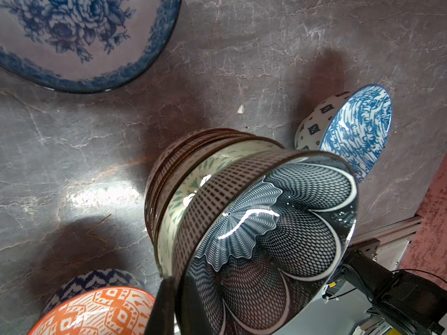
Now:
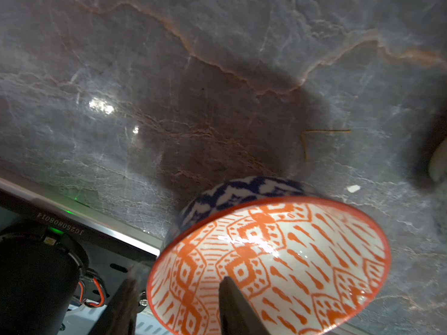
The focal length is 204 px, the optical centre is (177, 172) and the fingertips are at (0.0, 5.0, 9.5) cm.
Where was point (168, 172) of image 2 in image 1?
[33, 302]
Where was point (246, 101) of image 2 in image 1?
[39, 246]
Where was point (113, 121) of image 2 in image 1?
out of view
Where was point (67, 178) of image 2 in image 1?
out of view
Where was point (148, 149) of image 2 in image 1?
[8, 301]
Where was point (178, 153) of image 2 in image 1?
[28, 290]
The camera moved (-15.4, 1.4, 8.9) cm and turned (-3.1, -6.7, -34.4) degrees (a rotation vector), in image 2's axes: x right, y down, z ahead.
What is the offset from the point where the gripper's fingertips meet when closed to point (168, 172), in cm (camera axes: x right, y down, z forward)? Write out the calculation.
In image 1: (33, 302)
Lens distortion: small
Without the rotation = (33, 302) rotated by (3.1, 6.7, 34.4) degrees = (29, 192)
Shift in x = 29 - 168 = -139 px
Pixels from centre = 29 - 177 = -148 px
Depth = (focal length × move right - pixels from centre × move ahead) / shift = (204 × (-15.4) - (-148) × 8.9) / (-139) = (-3141.6 - (-1317.2)) / (-139) = -1824.4 / (-139) = 13.1 cm
Right of the camera = (x - centre x) × depth / focal length = (168 - 177) × 13.1 / 204 = -0.6 cm
Down from the camera = (y - centre y) × depth / focal length = (172 - 172) × 13.1 / 204 = 0.0 cm
Offset = (right, down, depth) - fingertips = (-0.6, 0.0, 13.1) - (0.0, 5.0, 9.5) = (-0.6, -5.0, 3.6) cm
If I closed now, would that point be between the fingertips? no
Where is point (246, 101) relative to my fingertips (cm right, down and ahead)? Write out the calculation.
In image 1: (39, 246)
Lens distortion: small
Without the rotation = (39, 246) rotated by (3.1, 6.7, 34.4) degrees = (58, 153)
Shift in x = 58 - 246 = -188 px
Pixels from centre = 58 - 177 = -119 px
Depth = (focal length × move right - pixels from centre × move ahead) / shift = (204 × (-15.4) - (-119) × 8.9) / (-188) = (-3141.6 - (-1059.1)) / (-188) = -2082.5 / (-188) = 11.1 cm
Right of the camera ≈ 3.8 cm
Down from the camera ≈ -3.6 cm
Offset = (right, down, depth) - fingertips = (3.8, -3.6, 11.1) - (0.0, 5.0, 9.5) = (3.8, -8.6, 1.6) cm
If I closed now, would that point be between the fingertips? no
